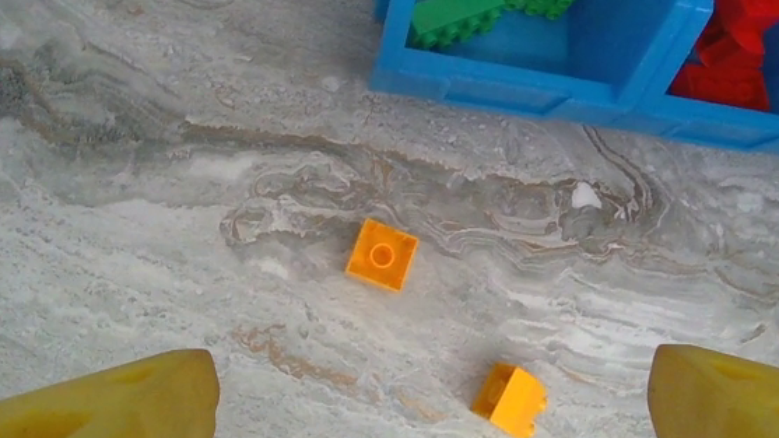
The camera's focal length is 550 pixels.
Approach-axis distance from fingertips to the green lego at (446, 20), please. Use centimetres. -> about 26.8 centimetres
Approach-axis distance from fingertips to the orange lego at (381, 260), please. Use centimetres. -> about 18.1 centimetres
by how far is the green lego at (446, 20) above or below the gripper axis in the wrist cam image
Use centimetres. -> up: 1.2 centimetres
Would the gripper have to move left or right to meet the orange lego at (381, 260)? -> left
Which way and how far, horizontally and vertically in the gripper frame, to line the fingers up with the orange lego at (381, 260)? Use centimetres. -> left: 2.7 centimetres, down: 10.2 centimetres
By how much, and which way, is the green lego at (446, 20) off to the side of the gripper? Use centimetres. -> right: 0.9 centimetres
